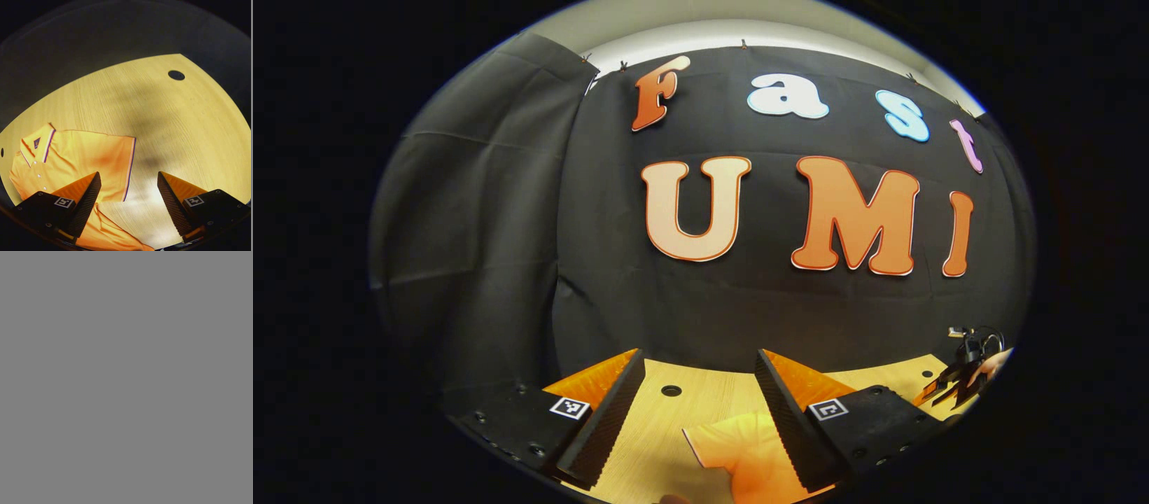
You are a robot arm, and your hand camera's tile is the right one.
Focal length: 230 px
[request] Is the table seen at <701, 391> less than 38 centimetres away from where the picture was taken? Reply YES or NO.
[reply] NO.
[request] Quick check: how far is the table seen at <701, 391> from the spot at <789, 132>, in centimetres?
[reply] 82.5 centimetres.
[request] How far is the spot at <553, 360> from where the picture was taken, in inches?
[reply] 22.3 inches.
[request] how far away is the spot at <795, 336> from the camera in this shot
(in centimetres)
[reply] 54.7 centimetres.
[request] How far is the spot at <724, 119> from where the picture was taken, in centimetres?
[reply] 54.0 centimetres.
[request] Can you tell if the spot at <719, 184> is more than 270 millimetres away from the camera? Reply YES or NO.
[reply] YES.
